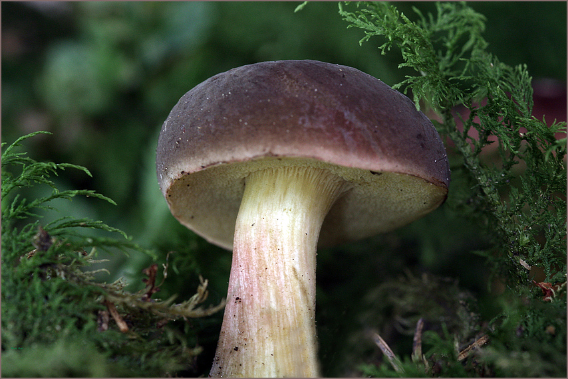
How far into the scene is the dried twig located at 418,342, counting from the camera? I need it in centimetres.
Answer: 11.3 centimetres.
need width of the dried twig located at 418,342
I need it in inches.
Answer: 0.1 inches.
